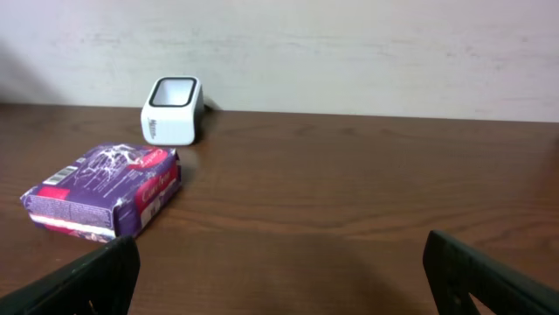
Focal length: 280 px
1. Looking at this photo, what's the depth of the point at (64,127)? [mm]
548
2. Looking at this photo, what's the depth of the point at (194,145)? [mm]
489
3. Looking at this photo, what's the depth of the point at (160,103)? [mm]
483
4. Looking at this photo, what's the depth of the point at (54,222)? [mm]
291
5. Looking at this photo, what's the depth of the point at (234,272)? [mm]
276
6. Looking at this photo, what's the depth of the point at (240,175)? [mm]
415
